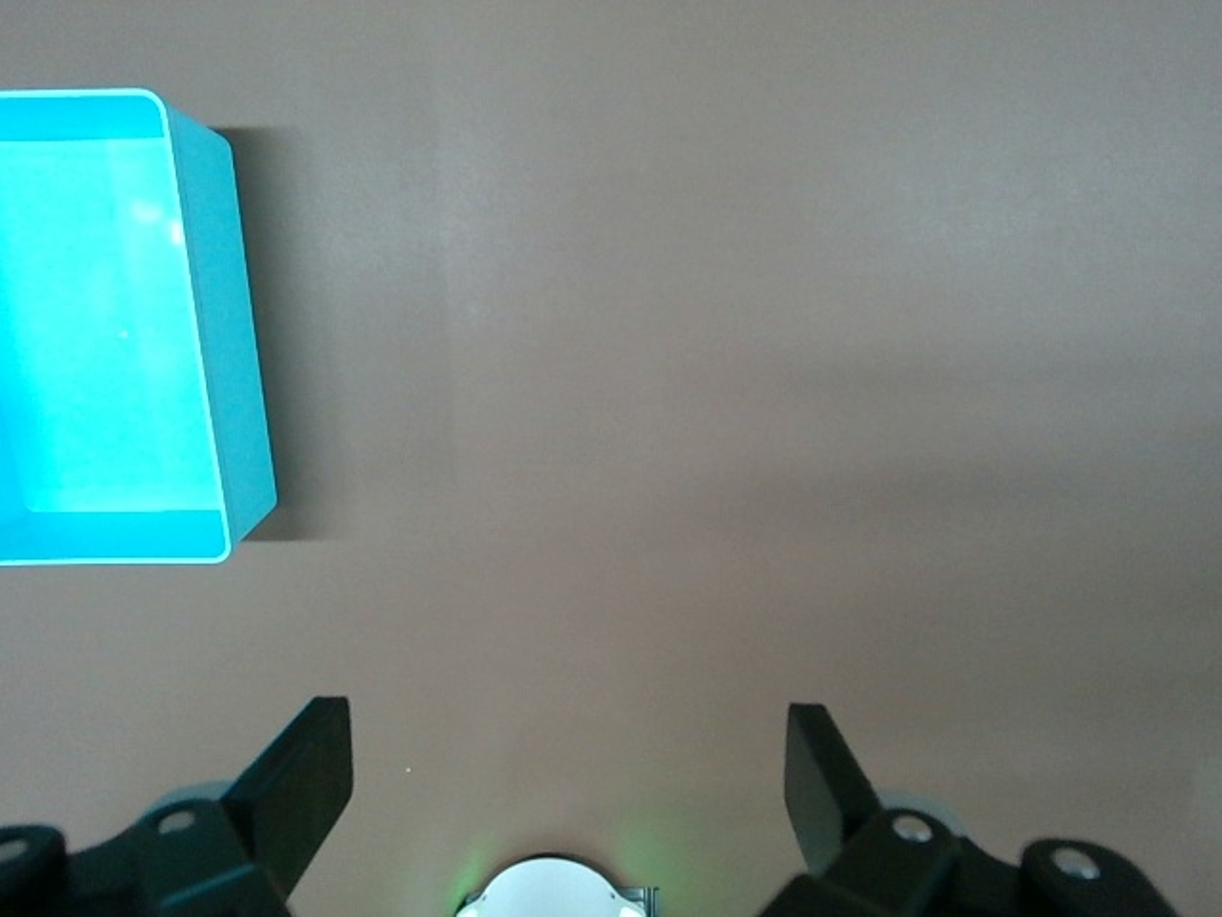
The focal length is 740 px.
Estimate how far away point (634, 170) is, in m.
0.568
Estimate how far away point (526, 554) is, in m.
0.645
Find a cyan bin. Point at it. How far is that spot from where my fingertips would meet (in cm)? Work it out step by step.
Where the fingertips would meet: pixel (570, 746), depth ≈ 16.4 cm
Cyan bin: pixel (134, 419), depth ≈ 62.0 cm
Ahead = object depth - fingertip depth = 62.0 - 16.4 = 45.6 cm
Right of the fingertips ≈ -39.7 cm
Down from the fingertips ≈ -10.2 cm
Distance = sqrt(ahead^2 + right^2 + down^2) = sqrt(45.6^2 + (-39.7)^2 + (-10.2)^2) = 61.3 cm
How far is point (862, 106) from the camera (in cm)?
55.6
